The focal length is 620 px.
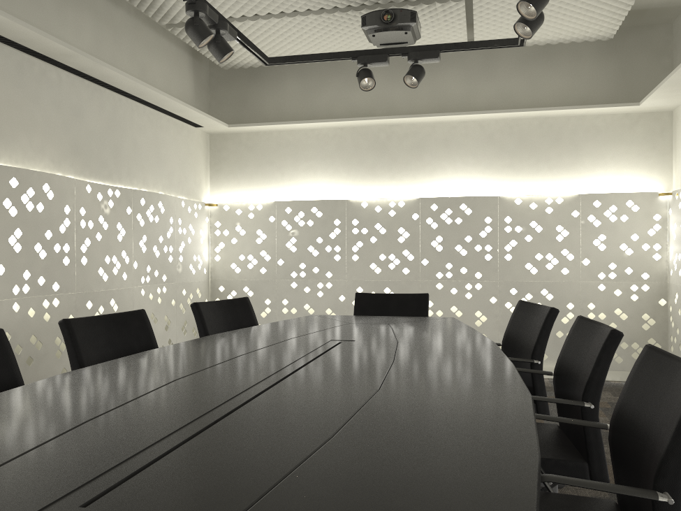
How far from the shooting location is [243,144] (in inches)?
211

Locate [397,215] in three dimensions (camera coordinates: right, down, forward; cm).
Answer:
(45, -32, 493)

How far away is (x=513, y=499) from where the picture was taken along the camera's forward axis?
81 cm

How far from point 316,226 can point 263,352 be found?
3.10 metres

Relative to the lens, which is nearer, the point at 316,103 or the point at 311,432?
the point at 311,432

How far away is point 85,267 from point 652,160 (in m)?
4.02

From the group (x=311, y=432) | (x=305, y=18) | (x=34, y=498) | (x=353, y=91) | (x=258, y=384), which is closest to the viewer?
(x=34, y=498)

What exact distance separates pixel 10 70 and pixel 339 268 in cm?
272

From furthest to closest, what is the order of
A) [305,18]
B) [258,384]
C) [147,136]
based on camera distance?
[147,136], [305,18], [258,384]

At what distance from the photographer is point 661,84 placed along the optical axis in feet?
12.8

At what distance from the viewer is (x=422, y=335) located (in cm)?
242

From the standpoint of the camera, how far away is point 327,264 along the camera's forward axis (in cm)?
506

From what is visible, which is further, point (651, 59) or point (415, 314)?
point (651, 59)

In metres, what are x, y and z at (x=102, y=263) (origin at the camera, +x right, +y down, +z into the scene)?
(-1.45, 0.05, 3.76)

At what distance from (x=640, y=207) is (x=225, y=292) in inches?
130

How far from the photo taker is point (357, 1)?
12.3 ft

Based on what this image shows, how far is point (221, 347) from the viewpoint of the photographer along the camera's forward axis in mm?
2118

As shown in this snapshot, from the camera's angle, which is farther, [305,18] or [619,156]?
[619,156]

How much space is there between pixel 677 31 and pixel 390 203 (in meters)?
2.43

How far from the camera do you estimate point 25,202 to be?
10.6 feet

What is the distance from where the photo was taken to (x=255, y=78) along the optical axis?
532 cm

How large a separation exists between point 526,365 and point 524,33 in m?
1.40

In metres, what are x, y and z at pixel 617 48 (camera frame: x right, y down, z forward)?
(2.09, -1.56, 4.68)
